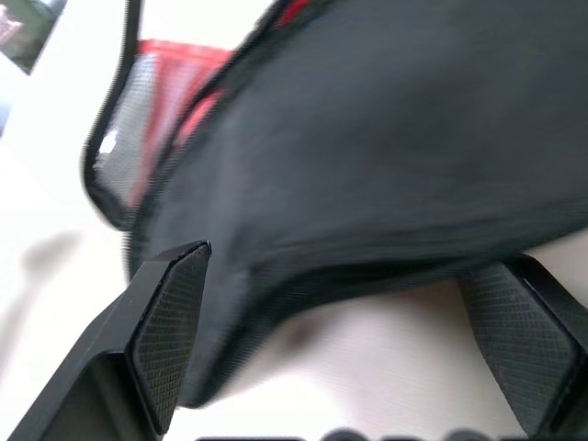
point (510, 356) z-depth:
7.5 cm
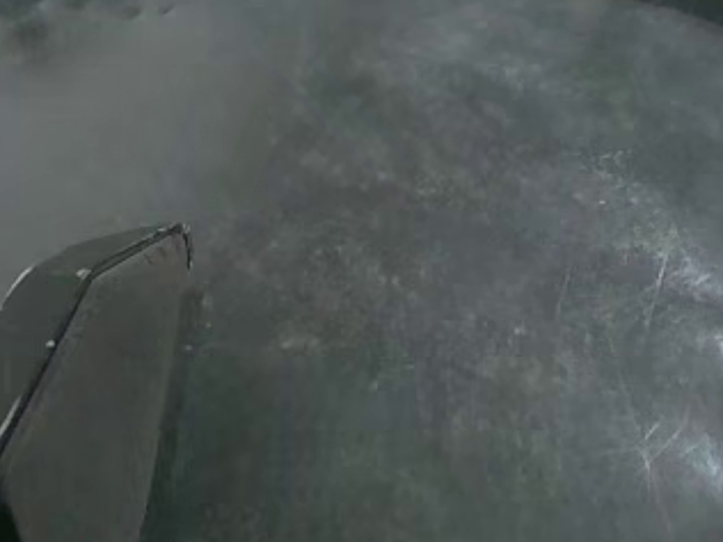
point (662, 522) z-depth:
9.2 cm
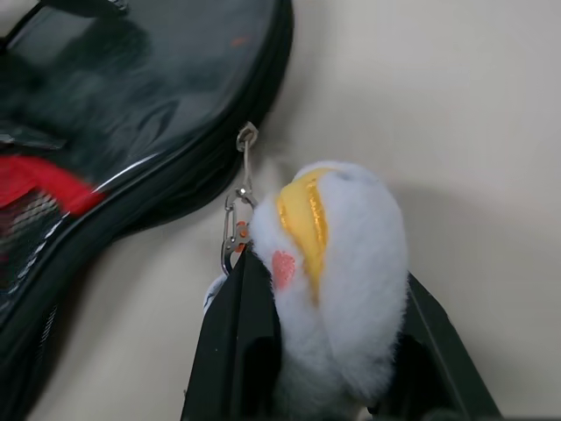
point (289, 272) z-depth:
6.6 cm
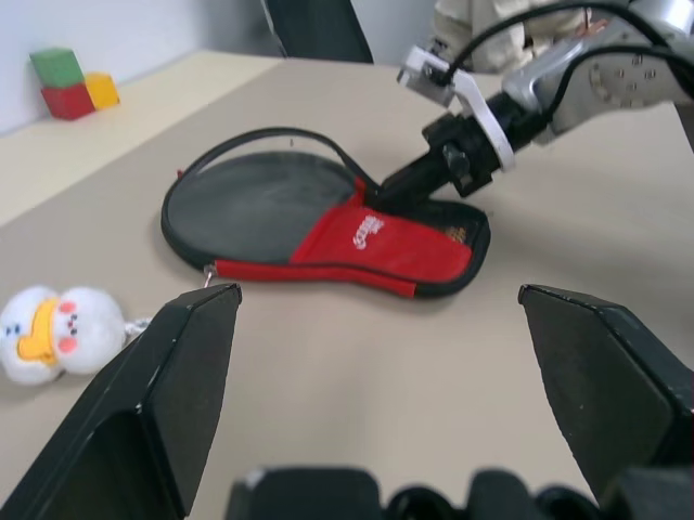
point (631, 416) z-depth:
6.5 cm
